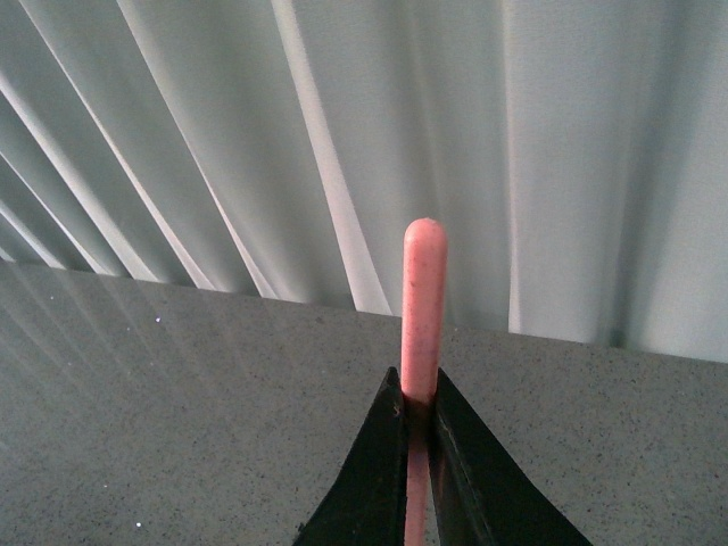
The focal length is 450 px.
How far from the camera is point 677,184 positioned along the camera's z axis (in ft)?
1.107

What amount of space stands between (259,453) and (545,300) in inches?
12.26

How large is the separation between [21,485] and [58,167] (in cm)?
39.9

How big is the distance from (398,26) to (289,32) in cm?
8.6

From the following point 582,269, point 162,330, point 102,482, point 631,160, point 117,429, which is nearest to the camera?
point 631,160

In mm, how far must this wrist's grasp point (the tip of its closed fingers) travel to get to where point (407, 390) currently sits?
13

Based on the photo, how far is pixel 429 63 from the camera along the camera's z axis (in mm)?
385

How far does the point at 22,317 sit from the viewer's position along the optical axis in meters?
0.747

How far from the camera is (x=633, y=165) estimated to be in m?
0.351

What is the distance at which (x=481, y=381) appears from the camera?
17.21 inches

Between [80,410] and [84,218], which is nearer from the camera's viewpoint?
[80,410]

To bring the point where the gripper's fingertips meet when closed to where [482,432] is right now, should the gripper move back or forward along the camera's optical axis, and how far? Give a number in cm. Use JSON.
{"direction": "back", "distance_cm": 2.3}

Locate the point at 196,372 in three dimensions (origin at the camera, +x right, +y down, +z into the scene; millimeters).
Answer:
(-202, 112, 542)

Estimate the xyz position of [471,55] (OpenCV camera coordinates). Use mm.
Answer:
(84, -177, 355)

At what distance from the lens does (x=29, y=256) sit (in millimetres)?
882

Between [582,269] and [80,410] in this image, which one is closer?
[582,269]

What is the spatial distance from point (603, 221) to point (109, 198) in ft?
2.019

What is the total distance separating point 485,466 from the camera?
0.227 ft

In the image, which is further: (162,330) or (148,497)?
(162,330)

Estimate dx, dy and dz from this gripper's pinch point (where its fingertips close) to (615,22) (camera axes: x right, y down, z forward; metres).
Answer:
(0.148, -0.182, 0.178)

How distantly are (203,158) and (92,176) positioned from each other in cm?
24.1

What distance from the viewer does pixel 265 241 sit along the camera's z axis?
0.545 m

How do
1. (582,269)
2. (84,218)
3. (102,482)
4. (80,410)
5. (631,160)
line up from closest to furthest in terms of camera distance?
(631,160), (582,269), (102,482), (80,410), (84,218)

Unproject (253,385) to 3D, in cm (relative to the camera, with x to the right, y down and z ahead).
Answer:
(-12.5, 11.8, 50.5)

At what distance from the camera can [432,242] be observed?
78 mm

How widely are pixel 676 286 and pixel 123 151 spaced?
0.584 metres

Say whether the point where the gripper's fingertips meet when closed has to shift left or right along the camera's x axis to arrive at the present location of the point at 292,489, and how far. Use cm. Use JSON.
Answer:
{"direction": "left", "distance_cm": 7.1}
